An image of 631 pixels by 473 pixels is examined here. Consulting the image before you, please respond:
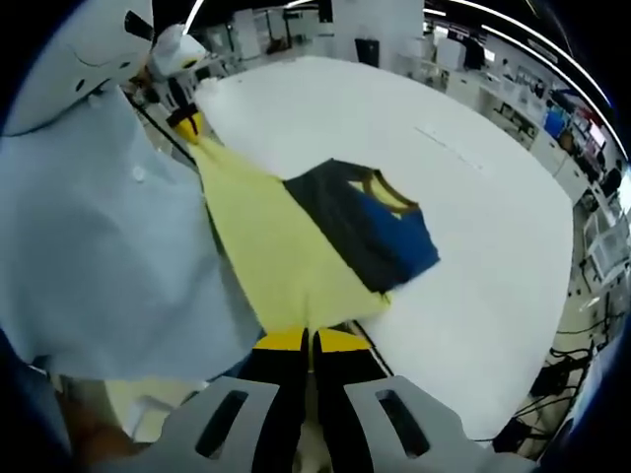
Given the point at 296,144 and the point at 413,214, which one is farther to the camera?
the point at 296,144

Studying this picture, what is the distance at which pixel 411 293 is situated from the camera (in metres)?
0.312

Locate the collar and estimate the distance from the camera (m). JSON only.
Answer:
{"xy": [414, 205], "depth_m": 0.403}

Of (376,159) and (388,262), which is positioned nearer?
(388,262)

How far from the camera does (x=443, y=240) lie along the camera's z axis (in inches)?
14.02

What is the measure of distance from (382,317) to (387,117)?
659 millimetres

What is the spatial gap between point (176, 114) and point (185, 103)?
2.7 centimetres

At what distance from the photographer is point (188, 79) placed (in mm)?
223

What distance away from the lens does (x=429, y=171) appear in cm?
46.0

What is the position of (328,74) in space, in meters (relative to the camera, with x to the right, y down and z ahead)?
(0.107, -0.996, 0.986)

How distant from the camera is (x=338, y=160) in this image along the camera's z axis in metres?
0.502

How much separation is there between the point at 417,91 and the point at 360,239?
3.312 feet

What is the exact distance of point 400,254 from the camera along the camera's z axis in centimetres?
34.7

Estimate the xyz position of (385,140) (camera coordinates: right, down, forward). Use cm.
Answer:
(21.9, -28.7, 54.0)

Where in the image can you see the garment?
(315,241)

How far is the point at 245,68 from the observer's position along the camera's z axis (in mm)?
4120

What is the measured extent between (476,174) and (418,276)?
0.407 metres

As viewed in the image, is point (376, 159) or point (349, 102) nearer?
point (376, 159)

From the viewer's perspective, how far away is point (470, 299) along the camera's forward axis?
0.288 meters
